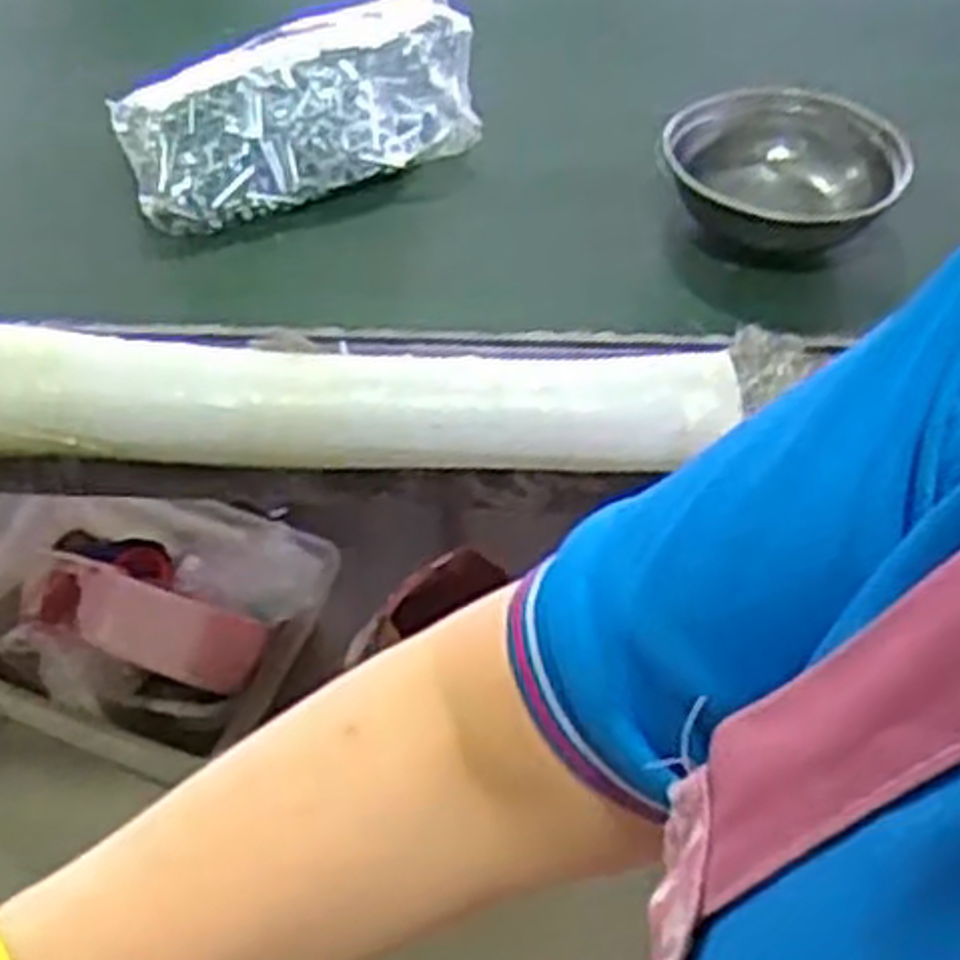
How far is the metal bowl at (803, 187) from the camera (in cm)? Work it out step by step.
Edges: (663, 163), (914, 163)
Real span ≈ 17.3 cm
Apparent span = 914 − 663 = 251 px
Focal length ≈ 1320 px
Distance from the camera = focal length × real span ÷ apparent span = 1320 × 17.3 ÷ 251 = 91.0 cm
